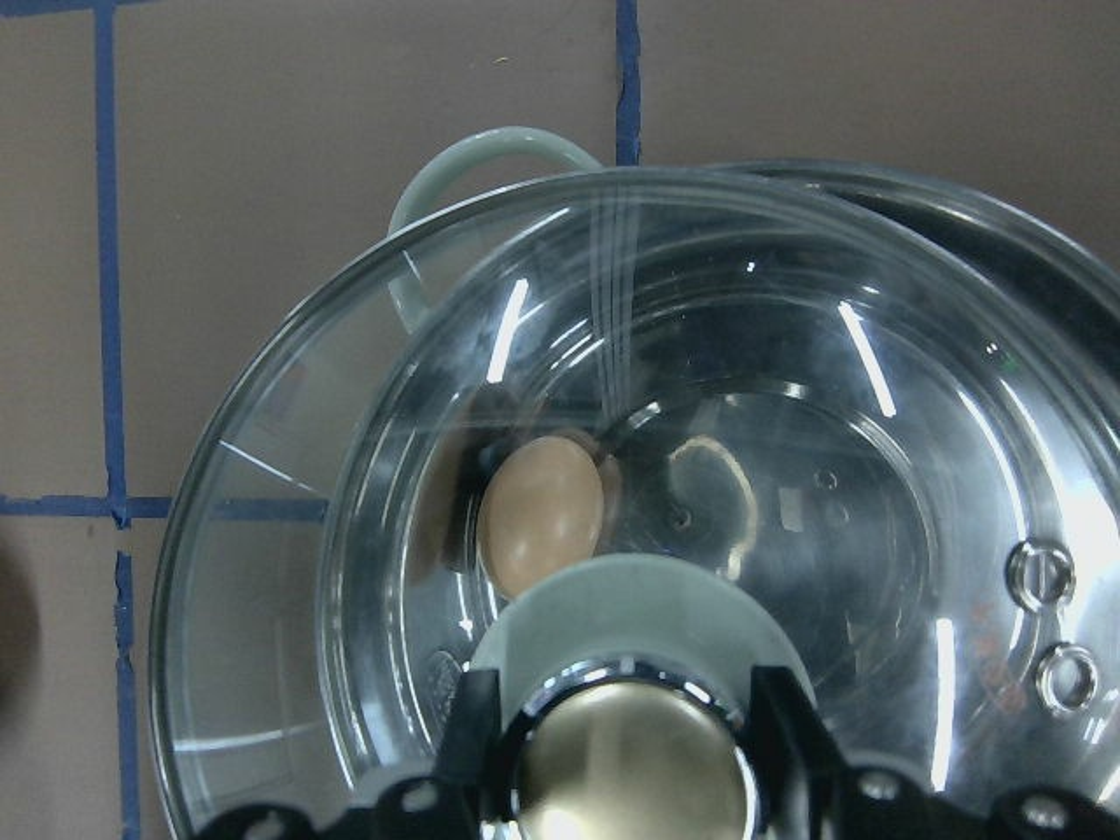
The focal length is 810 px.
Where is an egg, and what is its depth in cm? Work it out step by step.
Position in the image: (543, 499)
Endpoints: (478, 543), (598, 478)
Apparent size = sqrt((598 - 478)**2 + (543 - 478)**2) = 136 px
Physical size ~ 4.6 cm
Depth = focal length * physical size / apparent size = 810 * 4.6 / 136 = 27.4 cm
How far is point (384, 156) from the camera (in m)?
0.36
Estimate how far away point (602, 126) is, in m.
0.34
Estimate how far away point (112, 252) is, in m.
0.38
